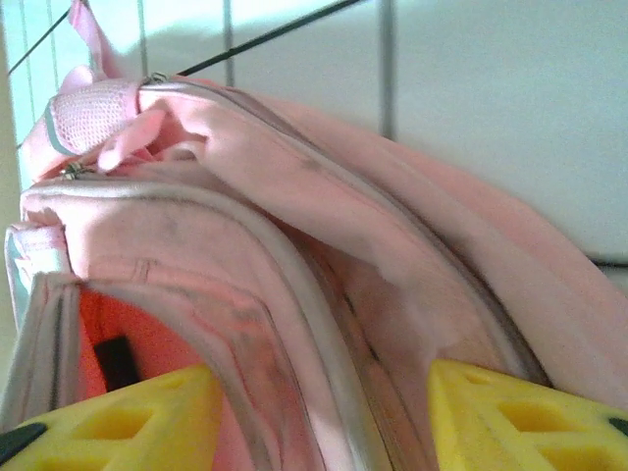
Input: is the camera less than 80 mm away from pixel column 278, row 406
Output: no
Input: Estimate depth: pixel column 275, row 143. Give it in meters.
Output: about 0.123 m
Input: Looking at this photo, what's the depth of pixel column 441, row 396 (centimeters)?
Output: about 8.3 cm
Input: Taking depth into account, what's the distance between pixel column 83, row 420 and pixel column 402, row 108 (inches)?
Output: about 5.4 in
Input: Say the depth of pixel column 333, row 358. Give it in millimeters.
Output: about 98 mm
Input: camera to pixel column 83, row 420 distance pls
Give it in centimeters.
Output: about 6.6 cm
